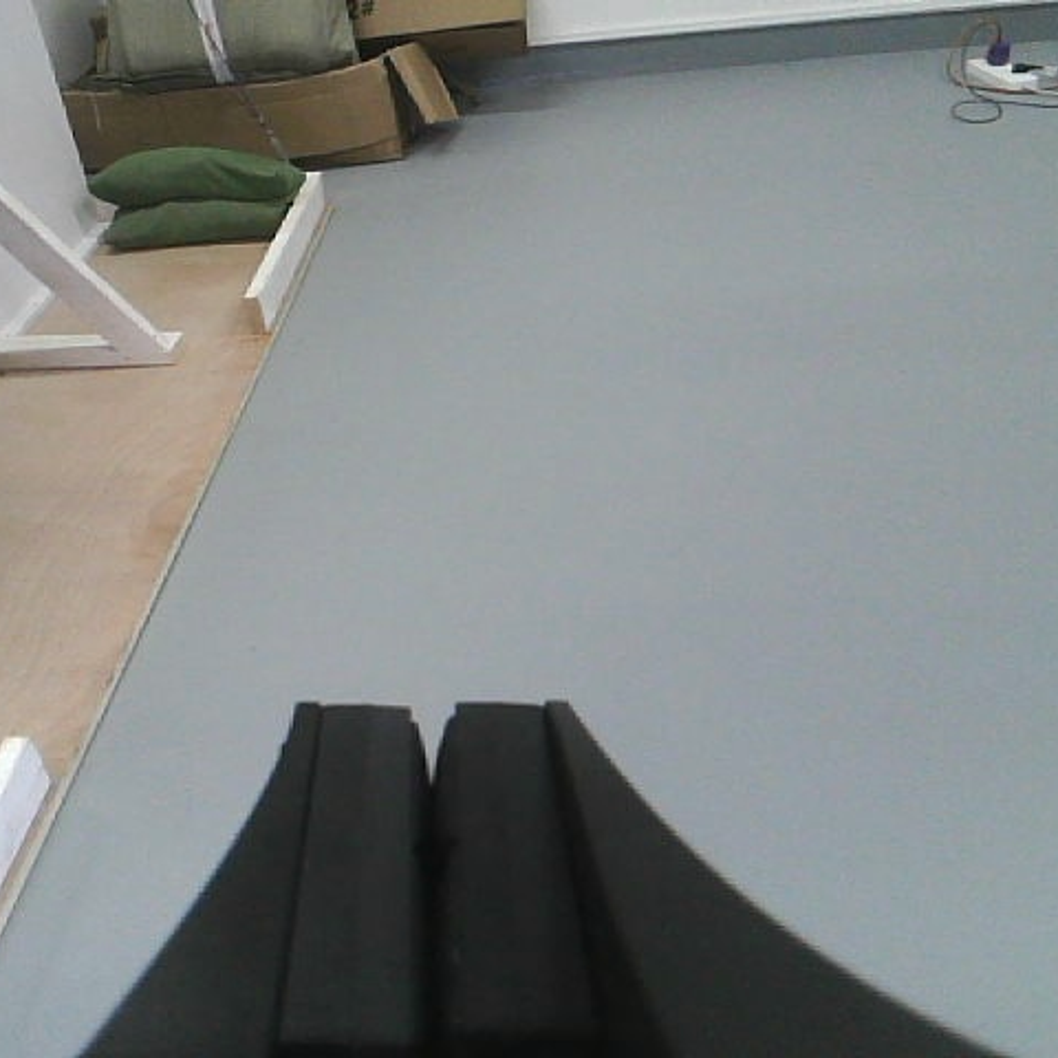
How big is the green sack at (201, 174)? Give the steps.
Physical size ≈ 47.4 cm
Endpoints: (91, 178), (298, 171)
Size in pixels = √((298 - 91)² + (178 - 171)²) = 207 px
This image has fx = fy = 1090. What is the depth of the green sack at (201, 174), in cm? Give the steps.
Depth = focal length · physical size / size in pixels = 1090 · 47.4 / 207 = 249.6 cm
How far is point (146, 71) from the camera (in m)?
2.754
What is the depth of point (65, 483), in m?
1.798
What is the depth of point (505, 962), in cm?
9.8
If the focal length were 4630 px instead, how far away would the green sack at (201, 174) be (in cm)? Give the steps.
Depth = focal length · physical size / size in pixels = 4630 · 47.4 / 207 = 1060.2 cm
